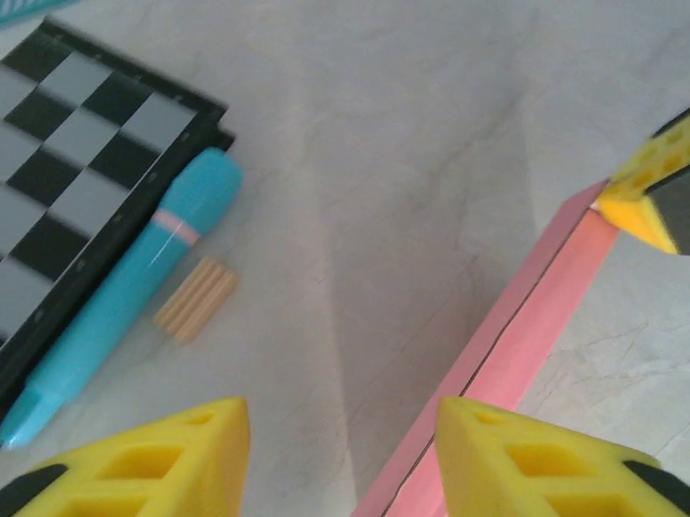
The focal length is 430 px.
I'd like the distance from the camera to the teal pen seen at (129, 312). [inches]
Roughly 11.5 in.

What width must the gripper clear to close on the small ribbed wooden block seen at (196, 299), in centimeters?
Roughly 3.1 cm.

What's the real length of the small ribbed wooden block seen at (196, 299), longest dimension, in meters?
About 0.062 m.

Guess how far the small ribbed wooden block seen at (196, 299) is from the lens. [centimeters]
30.5 cm or so.

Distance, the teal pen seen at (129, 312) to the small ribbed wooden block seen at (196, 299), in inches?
Straight line: 1.8 in.

